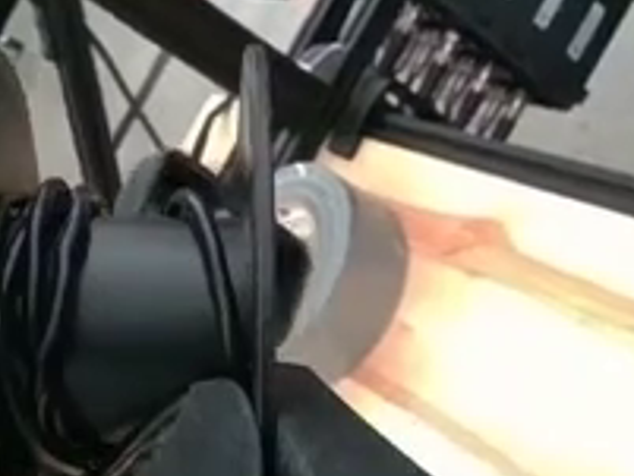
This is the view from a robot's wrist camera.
Operator: How far is the black spool at [99, 326] away from pixel [26, 458]? Measure in inches.
Robot: 0.8 inches
Operator: What's the distance to pixel [588, 430] from the camera position? Measure in inches.
Robot: 19.1 inches
Operator: Roughly how far is pixel [440, 285] from pixel [140, 92] in the actual scene? Measure in inches.
Robot: 88.1 inches
Operator: 3 inches — is the black spool at [99, 326] closer than that to the camera? Yes or no?
Robot: no
